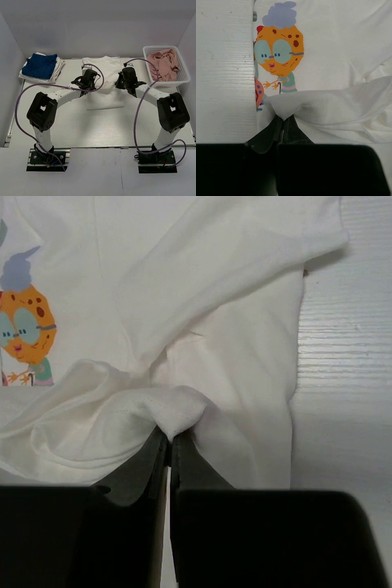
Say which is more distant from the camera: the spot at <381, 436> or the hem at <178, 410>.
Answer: The spot at <381, 436> is the more distant one.
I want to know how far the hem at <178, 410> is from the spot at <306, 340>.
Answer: Estimated: 117 mm.
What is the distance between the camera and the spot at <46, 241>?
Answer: Its depth is about 278 mm.
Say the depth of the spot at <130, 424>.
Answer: 150 mm from the camera.
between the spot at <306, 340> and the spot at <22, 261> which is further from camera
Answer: I think the spot at <22, 261>.
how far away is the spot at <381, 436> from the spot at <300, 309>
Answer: The distance is about 94 mm.
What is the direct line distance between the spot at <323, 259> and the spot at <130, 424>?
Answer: That's roughly 161 mm.
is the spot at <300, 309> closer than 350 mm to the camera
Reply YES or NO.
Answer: YES
